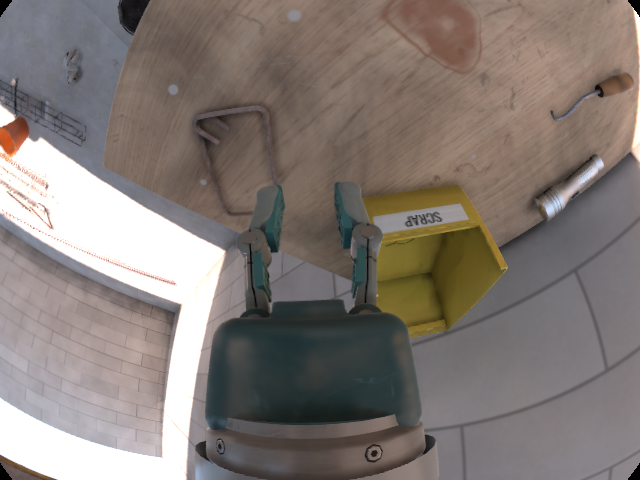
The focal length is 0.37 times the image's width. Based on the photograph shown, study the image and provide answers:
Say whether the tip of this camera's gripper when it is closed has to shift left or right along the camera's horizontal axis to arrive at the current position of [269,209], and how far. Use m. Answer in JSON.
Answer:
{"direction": "left", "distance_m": 0.018}

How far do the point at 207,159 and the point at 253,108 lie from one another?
76mm

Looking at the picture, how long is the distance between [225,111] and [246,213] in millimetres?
135

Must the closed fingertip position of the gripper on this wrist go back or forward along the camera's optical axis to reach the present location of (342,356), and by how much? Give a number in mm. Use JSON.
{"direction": "back", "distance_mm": 67}

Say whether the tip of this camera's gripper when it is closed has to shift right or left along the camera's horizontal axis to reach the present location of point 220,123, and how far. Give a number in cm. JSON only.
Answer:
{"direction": "left", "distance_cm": 8.4}

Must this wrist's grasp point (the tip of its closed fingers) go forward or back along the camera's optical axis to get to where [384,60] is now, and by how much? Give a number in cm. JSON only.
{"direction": "forward", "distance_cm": 2.8}

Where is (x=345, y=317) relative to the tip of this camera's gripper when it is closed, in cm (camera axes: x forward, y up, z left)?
(-5.7, -3.8, -1.3)

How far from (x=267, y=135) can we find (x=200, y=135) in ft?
0.22

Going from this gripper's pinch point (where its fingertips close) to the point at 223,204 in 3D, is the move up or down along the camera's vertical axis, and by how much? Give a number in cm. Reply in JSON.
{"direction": "up", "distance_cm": 2.6}

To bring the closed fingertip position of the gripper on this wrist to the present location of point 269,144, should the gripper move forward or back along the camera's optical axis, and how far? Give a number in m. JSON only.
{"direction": "forward", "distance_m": 0.083}

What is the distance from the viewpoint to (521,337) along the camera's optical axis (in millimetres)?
286

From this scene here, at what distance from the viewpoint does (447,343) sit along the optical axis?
1.306 ft

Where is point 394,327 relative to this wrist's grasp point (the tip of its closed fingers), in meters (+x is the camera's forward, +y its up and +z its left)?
(-0.062, -0.040, -0.025)

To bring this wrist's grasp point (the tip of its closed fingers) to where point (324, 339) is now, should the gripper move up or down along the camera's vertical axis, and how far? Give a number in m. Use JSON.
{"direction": "down", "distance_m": 0.042}

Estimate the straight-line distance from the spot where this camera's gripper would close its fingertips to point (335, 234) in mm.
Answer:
210

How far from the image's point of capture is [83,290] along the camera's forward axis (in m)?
2.17

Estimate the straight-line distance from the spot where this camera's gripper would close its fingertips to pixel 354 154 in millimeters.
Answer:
132

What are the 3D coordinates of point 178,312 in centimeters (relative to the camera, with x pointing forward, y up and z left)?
(292.9, -107.2, 209.1)

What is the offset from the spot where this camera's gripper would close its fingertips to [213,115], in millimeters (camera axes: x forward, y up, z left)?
(51, 91, 87)

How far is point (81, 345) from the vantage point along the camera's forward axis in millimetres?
1805
